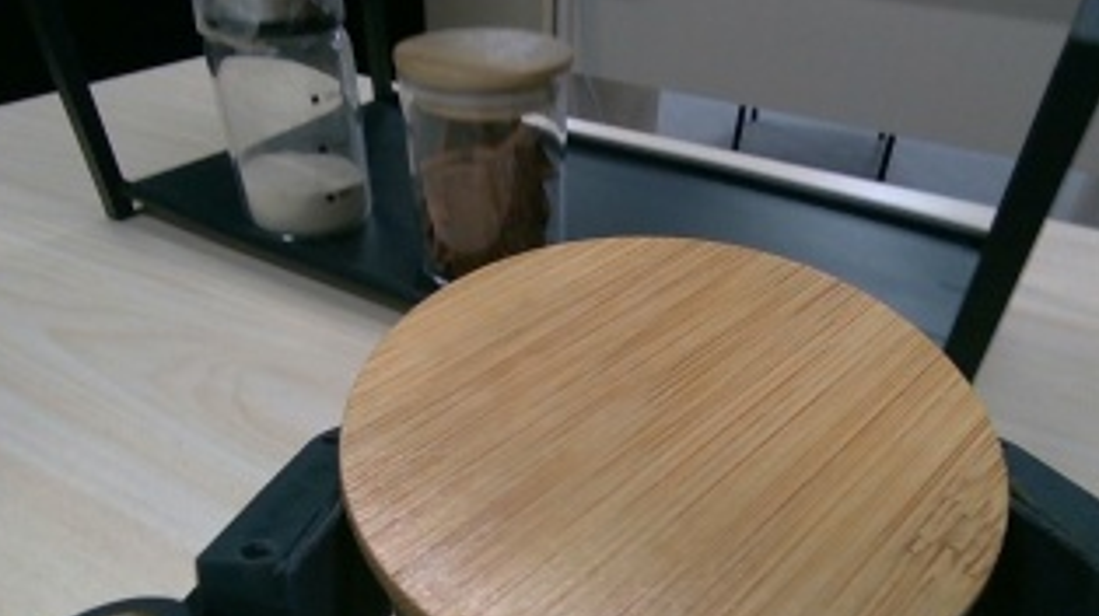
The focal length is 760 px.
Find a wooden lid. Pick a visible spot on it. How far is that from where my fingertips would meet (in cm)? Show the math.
Where the fingertips would meet: at (639, 458), depth ≈ 11.2 cm
Wooden lid: at (677, 488), depth ≈ 6.2 cm
Ahead = object depth - fingertip depth = 6.2 - 11.2 = -5.0 cm
Right of the fingertips ≈ -0.1 cm
Down from the fingertips ≈ 0.0 cm
Total distance = sqrt(ahead^2 + right^2 + down^2) = sqrt((-5.0)^2 + (-0.1)^2 + 0.0^2) = 5.0 cm
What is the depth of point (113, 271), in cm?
34.0
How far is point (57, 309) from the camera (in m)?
0.314
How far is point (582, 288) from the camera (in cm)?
8.2
